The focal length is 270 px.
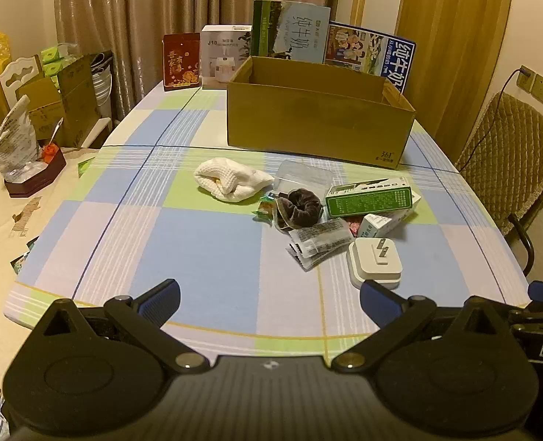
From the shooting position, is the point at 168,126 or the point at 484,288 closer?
the point at 484,288

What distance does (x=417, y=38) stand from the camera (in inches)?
27.94

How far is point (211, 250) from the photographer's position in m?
0.329

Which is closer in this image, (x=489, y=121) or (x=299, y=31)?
(x=299, y=31)

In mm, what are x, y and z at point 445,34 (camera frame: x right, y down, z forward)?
(660, -700, 691)

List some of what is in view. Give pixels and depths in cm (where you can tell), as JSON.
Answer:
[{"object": "clear plastic case", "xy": [304, 175]}, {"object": "dark scrunchie", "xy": [300, 210], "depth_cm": 34.8}, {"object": "foil bag", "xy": [15, 144]}, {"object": "clear sachet", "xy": [318, 241]}, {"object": "white cloth", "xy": [230, 179], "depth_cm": 36.1}, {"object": "white tube box", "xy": [385, 223], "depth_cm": 33.1}]

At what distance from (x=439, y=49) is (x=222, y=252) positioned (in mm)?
1061

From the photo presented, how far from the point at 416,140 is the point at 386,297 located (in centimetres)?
62.6

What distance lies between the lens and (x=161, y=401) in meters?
0.044

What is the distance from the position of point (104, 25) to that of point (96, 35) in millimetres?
72

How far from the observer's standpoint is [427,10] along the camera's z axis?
0.627m

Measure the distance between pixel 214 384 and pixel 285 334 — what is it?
0.750ft

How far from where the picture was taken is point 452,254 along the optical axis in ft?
1.147

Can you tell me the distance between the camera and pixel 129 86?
1328 millimetres

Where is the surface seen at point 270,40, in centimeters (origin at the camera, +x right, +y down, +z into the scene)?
(-0.3, -42.3, 54.1)

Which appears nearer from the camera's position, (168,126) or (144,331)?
(144,331)

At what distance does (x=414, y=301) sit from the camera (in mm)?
88

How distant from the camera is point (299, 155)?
49.7 cm
